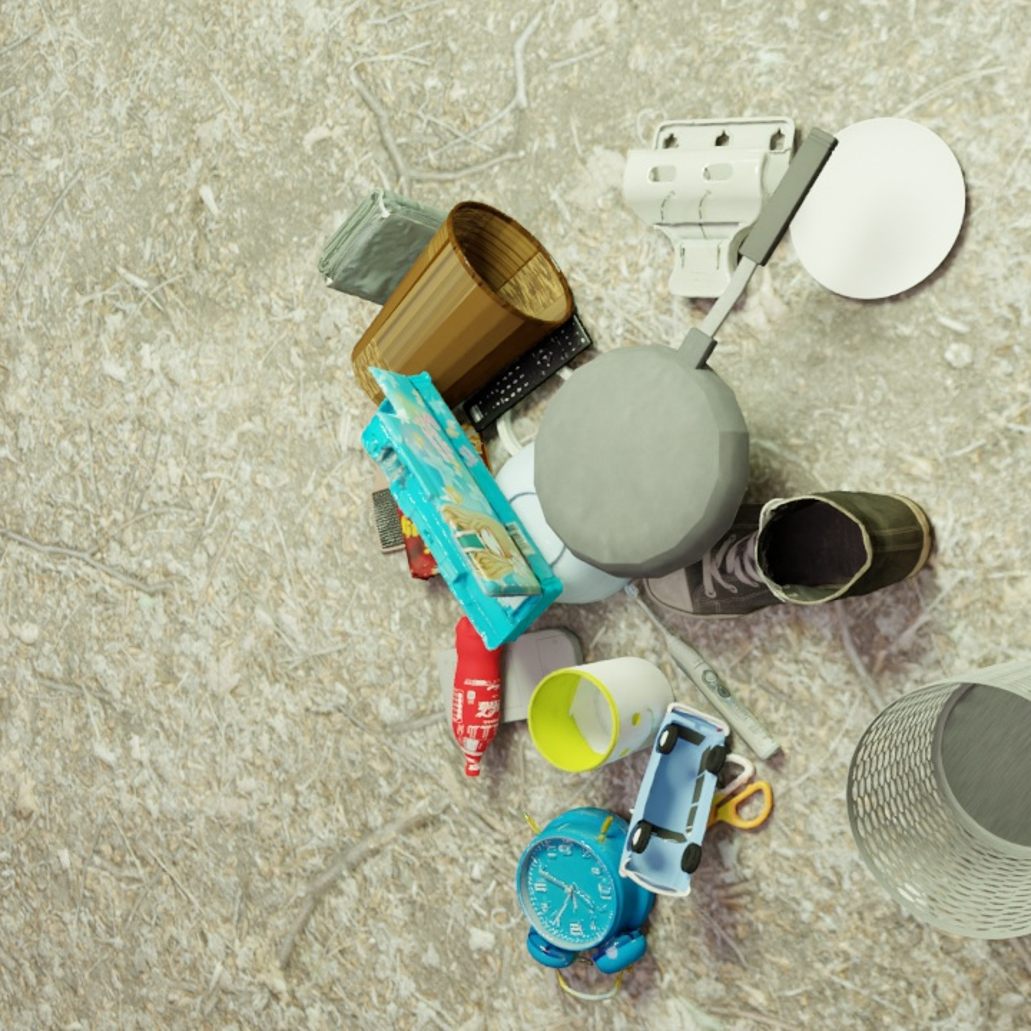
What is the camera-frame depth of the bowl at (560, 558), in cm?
110.9
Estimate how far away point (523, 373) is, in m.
1.145
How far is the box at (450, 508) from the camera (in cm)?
105.9
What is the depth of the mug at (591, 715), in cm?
107.8
